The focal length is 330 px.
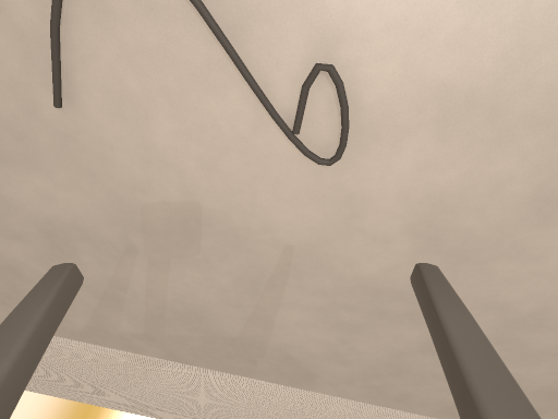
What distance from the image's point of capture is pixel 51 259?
1.071ft

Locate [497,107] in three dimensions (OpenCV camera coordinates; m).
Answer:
(0.114, -0.053, 0.174)

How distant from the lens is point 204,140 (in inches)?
8.37

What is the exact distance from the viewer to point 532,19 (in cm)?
14.8

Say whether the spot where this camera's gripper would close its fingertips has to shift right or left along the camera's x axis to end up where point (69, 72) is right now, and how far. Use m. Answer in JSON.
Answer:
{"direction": "left", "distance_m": 0.113}

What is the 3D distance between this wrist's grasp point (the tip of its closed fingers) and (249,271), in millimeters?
198

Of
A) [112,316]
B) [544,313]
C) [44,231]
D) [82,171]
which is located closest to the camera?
[82,171]

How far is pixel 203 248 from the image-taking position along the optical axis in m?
0.283

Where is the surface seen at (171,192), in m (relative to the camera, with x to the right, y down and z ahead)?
(-0.079, -0.012, 0.246)

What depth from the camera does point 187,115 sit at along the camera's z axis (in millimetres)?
203

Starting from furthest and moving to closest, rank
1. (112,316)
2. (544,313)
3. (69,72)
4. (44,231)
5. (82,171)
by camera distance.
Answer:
(112,316) → (44,231) → (544,313) → (82,171) → (69,72)

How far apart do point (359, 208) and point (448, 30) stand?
0.115 m

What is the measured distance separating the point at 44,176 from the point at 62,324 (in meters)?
0.255

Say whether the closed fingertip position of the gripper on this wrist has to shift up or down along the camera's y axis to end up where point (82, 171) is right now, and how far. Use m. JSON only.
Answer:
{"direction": "up", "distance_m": 0.046}

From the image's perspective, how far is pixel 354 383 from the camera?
41.0cm

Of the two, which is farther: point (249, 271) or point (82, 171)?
point (249, 271)

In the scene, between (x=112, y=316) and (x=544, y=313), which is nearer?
(x=544, y=313)

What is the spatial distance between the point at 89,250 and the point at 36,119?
5.18 inches

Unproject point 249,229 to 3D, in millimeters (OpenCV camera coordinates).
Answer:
(-23, 16, 260)

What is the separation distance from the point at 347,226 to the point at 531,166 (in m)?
0.115

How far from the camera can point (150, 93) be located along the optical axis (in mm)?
197

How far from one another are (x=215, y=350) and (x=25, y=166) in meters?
0.281

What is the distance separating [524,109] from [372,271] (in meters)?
0.151

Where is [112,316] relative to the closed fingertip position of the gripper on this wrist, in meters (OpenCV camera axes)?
(-0.183, 0.106, 0.286)

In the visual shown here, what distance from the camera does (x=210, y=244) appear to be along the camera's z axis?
27.9cm

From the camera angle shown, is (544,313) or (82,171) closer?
(82,171)

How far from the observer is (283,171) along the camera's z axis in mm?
220
